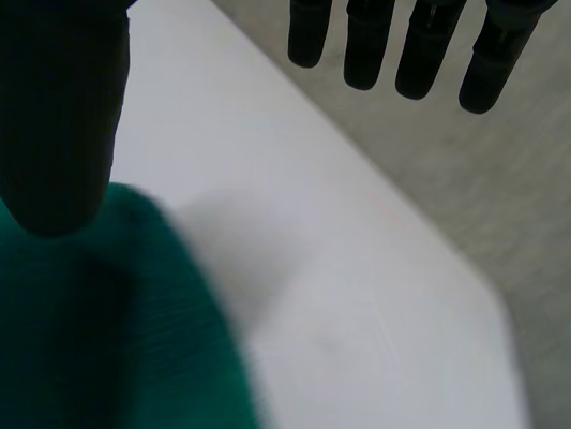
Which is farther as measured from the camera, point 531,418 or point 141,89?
point 531,418

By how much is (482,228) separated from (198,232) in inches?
18.98

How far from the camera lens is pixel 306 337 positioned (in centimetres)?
29.6

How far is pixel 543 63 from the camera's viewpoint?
51.6cm

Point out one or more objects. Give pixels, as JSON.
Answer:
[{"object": "towel", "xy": [77, 372]}]

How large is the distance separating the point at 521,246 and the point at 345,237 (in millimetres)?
339

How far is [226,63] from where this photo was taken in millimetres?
517

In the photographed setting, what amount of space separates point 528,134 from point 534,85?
0.210 feet

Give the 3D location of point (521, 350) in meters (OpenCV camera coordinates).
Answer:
(0.379, 0.218, 0.667)

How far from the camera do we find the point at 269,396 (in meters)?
0.246

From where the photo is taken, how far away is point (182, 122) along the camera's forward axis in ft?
1.202

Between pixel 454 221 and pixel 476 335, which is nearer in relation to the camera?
pixel 476 335

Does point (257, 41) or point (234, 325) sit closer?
point (234, 325)

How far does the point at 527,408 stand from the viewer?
700 mm

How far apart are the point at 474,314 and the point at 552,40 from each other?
35.5 centimetres

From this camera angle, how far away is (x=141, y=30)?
423mm

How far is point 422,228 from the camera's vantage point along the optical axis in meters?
0.607

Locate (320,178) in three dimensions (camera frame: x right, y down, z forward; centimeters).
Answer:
(4.1, -4.1, 48.0)
